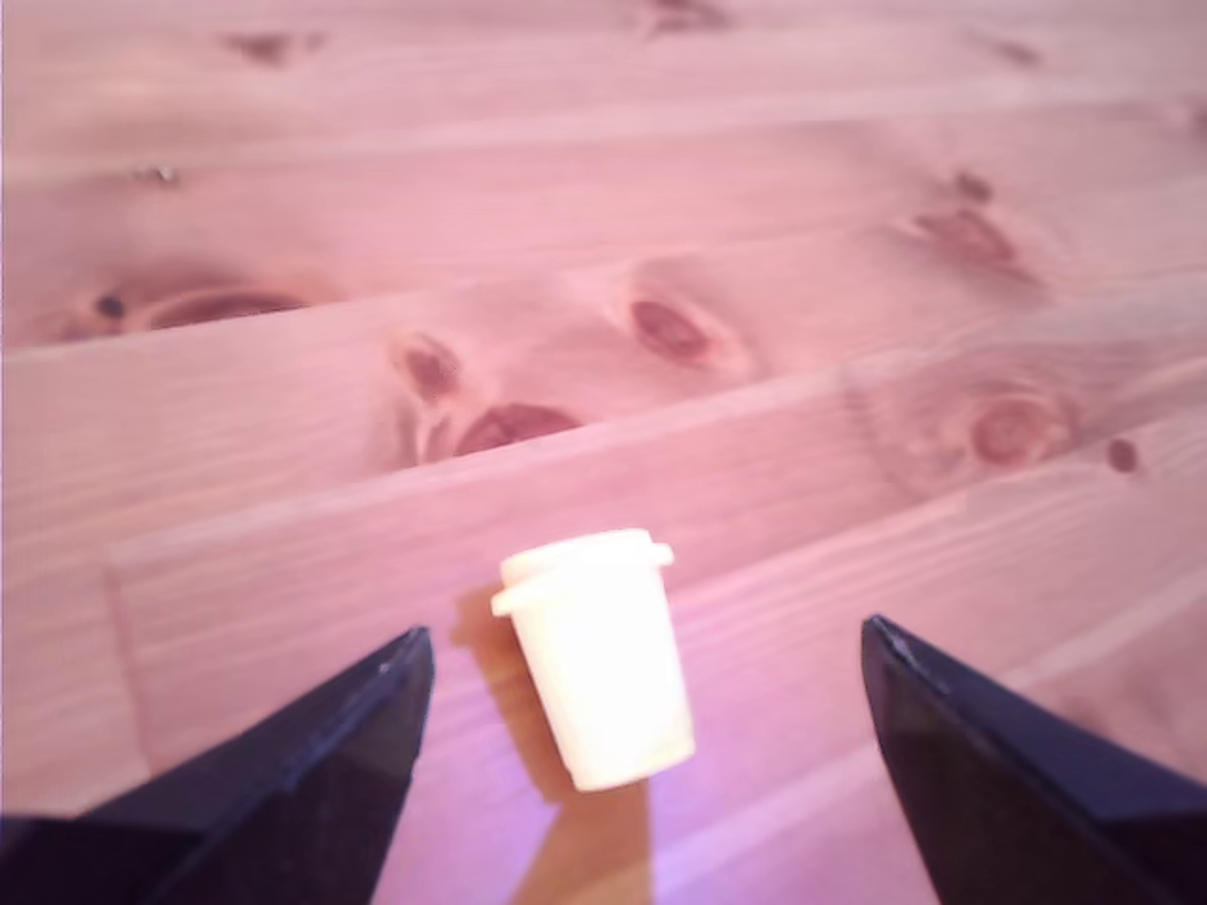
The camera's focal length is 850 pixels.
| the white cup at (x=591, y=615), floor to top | 3.3 cm |
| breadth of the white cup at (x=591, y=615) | 2.8 cm |
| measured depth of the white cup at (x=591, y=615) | 15.6 cm |
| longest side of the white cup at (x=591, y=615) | 4.5 cm |
